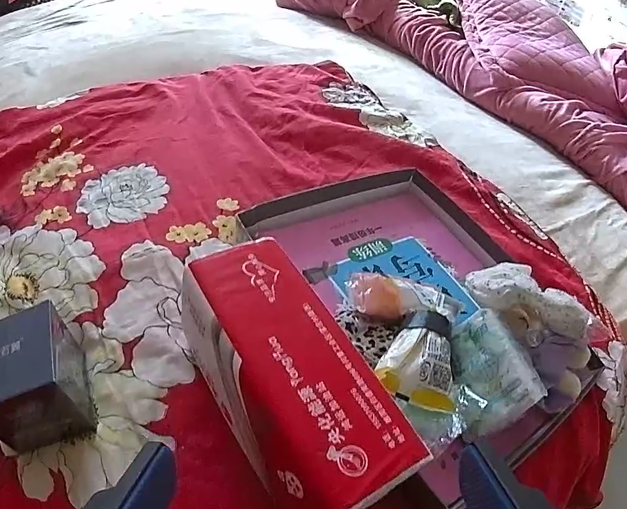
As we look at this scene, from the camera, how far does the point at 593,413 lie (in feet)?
1.045

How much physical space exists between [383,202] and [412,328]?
214 millimetres

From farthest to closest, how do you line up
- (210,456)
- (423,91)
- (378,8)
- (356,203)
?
1. (378,8)
2. (423,91)
3. (356,203)
4. (210,456)

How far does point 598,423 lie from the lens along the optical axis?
314 millimetres

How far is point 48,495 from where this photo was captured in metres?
0.217

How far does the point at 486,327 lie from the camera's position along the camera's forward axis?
27.2 centimetres

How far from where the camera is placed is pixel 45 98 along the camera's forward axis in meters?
0.598

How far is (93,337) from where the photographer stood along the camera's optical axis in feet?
1.013

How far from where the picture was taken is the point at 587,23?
1544 mm

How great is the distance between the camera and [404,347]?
0.263 m

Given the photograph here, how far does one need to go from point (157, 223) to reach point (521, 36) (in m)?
0.895

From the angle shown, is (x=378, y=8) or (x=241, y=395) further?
(x=378, y=8)

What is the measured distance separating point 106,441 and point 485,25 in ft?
3.539

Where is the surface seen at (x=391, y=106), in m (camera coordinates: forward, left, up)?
(0.690, -0.131, 0.258)

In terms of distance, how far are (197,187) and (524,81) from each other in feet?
2.222

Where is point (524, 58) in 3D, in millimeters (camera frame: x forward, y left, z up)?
(747, -431, 436)

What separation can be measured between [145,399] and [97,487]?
0.244 ft

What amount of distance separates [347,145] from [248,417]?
392mm

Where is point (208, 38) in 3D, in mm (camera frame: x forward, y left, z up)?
(833, 229, 487)

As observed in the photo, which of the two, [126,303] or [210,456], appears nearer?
[210,456]

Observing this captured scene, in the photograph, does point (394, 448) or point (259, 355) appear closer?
point (394, 448)

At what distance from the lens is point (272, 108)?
57.5 cm

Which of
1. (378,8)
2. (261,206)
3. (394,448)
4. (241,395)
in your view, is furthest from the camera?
(378,8)
